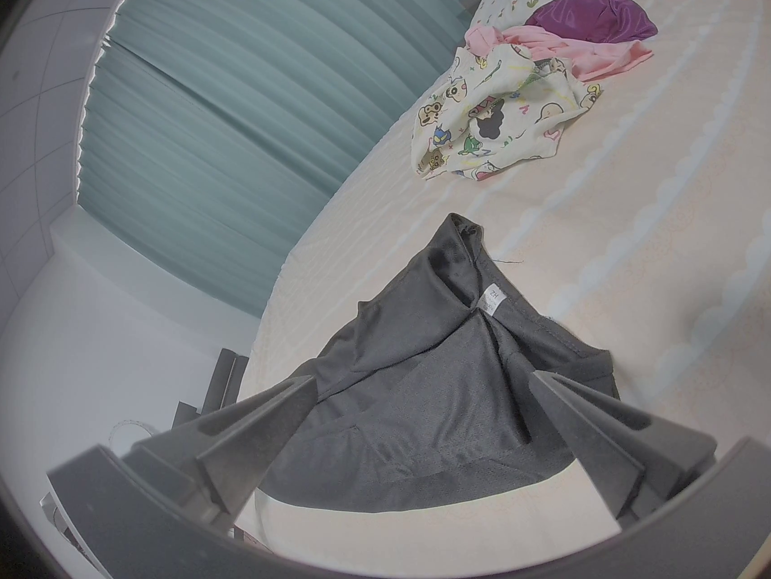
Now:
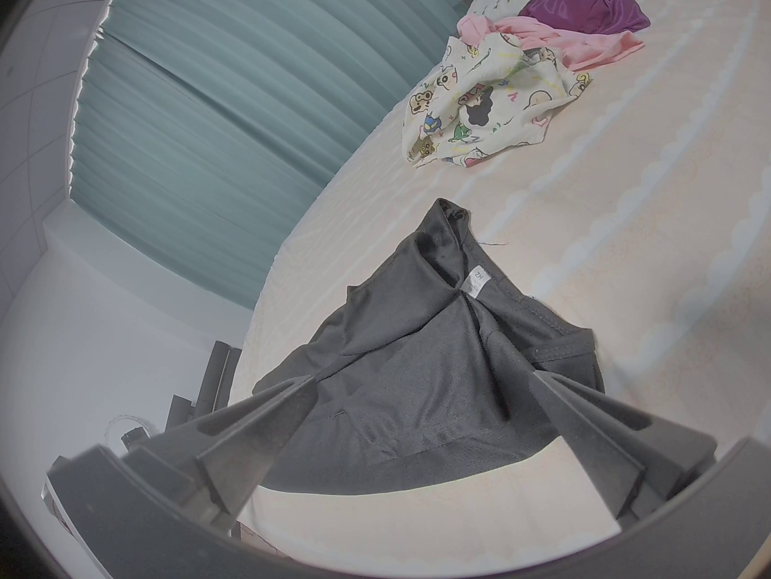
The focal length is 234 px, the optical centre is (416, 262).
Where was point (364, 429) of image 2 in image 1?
[377, 448]
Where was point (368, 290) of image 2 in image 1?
[379, 305]
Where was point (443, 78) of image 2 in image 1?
[452, 90]
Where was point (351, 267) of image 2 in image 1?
[360, 280]
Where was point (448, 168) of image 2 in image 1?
[458, 181]
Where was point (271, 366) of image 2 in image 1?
[279, 377]
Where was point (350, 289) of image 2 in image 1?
[361, 305]
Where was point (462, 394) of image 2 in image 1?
[479, 416]
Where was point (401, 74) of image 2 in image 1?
[406, 83]
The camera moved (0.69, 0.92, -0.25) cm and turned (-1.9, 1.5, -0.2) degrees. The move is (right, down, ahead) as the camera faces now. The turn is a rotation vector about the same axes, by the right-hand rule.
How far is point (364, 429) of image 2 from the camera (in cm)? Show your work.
Match in image 1: (377, 448)
Lens distortion: too large to triangulate
Depth ≈ 17.8 cm
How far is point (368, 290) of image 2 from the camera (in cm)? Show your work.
Match in image 1: (379, 305)
Lens distortion: small
Corrected for the turn = (379, 305) rotated by (1.9, -1.5, 0.2) degrees = (373, 297)
Disparity in y = 297 - 290 = 7 px, too small to triangulate
Depth ≈ 28.0 cm
